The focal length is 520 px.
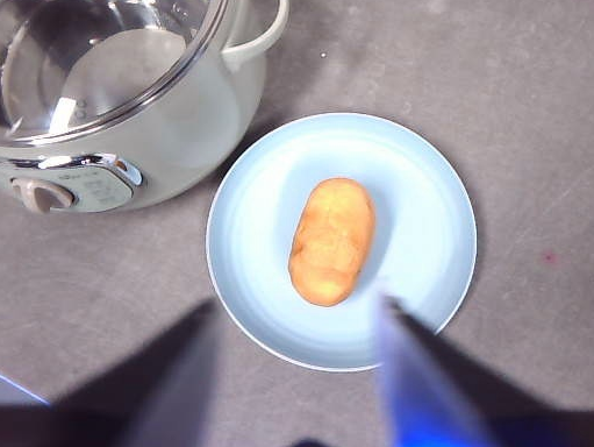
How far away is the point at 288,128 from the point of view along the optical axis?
42.4 cm

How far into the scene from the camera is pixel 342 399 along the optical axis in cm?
37.9

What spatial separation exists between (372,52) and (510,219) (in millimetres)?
189

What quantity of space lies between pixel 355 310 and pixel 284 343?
5.8 centimetres

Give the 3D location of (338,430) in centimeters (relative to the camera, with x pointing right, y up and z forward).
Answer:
(2.9, -14.5, 37.4)

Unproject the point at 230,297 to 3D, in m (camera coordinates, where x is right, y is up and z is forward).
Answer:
(-0.049, -0.055, 0.392)

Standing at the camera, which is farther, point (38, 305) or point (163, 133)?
point (38, 305)

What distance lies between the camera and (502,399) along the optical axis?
0.084 meters

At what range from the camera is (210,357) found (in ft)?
0.386

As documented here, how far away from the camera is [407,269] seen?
399 millimetres

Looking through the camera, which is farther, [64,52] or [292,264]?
[64,52]

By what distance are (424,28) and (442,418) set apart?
1.453ft

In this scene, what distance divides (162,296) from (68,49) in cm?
23.5

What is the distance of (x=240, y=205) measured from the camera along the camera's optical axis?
1.385 ft

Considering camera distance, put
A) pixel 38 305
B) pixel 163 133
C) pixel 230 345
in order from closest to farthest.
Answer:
1. pixel 163 133
2. pixel 230 345
3. pixel 38 305

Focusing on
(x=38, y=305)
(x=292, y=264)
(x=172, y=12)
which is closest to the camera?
(x=292, y=264)

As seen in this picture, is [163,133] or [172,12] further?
[172,12]

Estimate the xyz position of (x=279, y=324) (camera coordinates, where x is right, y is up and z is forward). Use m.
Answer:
(-0.013, -0.075, 0.392)

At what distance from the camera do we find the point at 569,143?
16.54 inches

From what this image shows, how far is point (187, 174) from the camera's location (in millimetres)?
391

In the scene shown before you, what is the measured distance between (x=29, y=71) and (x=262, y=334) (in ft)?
0.949

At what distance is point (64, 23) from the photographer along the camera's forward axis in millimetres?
451

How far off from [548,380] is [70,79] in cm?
45.4
